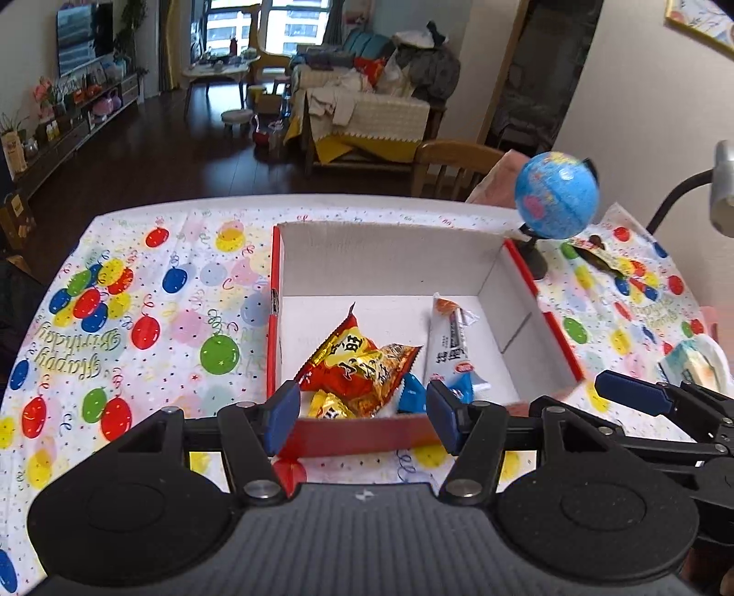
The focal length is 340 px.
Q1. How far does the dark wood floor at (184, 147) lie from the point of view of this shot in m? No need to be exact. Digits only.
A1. 2.2

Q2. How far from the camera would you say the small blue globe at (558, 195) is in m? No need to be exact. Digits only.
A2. 0.4

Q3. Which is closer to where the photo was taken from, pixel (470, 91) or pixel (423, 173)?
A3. pixel (423, 173)

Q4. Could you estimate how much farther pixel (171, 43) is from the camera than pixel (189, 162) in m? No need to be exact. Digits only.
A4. 0.8

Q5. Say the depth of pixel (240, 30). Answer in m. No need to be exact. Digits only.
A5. 3.2

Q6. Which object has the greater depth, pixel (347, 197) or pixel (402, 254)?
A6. pixel (347, 197)

